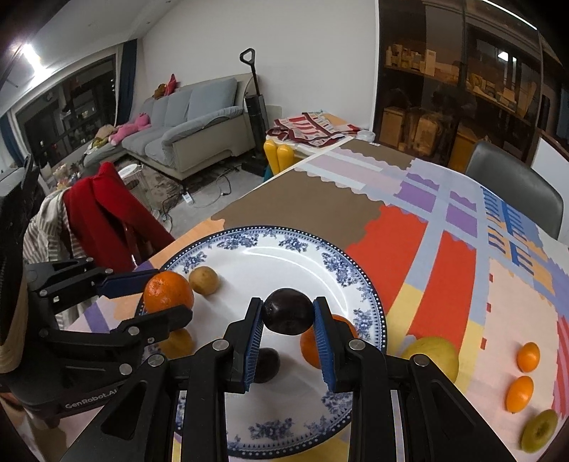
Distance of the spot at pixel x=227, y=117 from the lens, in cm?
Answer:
~151.1 centimeters.
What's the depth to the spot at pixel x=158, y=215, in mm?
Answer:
~1507 millimeters.
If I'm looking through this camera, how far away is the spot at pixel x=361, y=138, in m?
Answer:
~1.015 meters.
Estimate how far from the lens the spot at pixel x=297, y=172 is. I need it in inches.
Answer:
~13.9 inches.
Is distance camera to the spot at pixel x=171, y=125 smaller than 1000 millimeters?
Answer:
No.
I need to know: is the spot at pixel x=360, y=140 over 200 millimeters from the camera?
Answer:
Yes.
